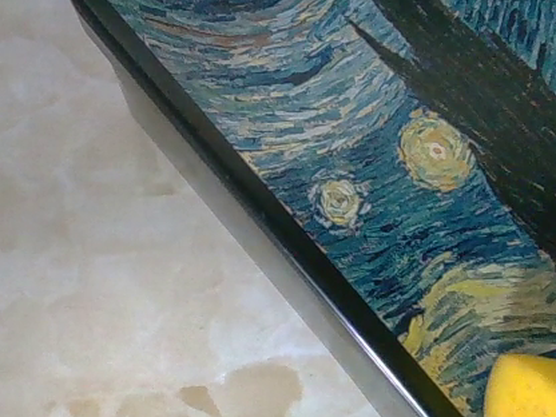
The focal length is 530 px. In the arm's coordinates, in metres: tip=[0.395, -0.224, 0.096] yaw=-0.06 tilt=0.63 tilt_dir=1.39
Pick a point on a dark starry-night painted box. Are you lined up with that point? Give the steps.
Dark starry-night painted box: at (444, 128)
Where the gripper would land if lowered vertically: (201, 330)
Gap right in the picture ≈ 0.046 m
Gap up in the picture ≈ 0.050 m
Picture right, in the arm's axes = (cos(yaw), sin(yaw)) = (cos(-0.06), sin(-0.06)) = (0.998, -0.060)
Picture up, in the arm's axes = (-sin(yaw), cos(yaw)) = (0.060, 0.998)
Move = gap right * picture right + gap up * picture up = 0.046 * (0.998, -0.060) + 0.050 * (0.060, 0.998) = (0.049, 0.047) m
Goal = tip + move = (0.395, -0.224) + (0.049, 0.047) = (0.444, -0.177) m
Distance to move = sqrt(0.049^2 + 0.047^2) = 0.068 m
Lined up (within 0.02 m)? 0.068 >= 0.02, so no
